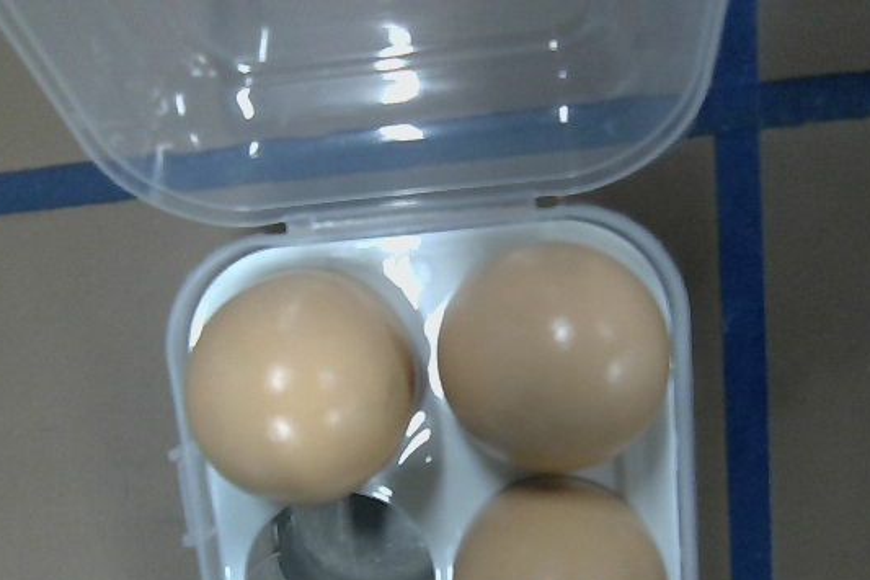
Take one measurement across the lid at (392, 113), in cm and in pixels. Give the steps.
Actual span ≈ 14.7 cm
Edge pixels: (59, 113), (696, 113)
Apparent span = 696 - 59 = 637 px
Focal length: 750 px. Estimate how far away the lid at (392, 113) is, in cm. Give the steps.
Distance = focal length · actual span / apparent span = 750 · 14.7 / 637 = 17.3 cm
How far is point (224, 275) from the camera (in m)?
0.144
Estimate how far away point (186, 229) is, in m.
0.181
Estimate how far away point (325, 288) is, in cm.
13.4
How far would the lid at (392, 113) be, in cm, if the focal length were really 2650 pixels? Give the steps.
Distance = focal length · actual span / apparent span = 2650 · 14.7 / 637 = 61.2 cm
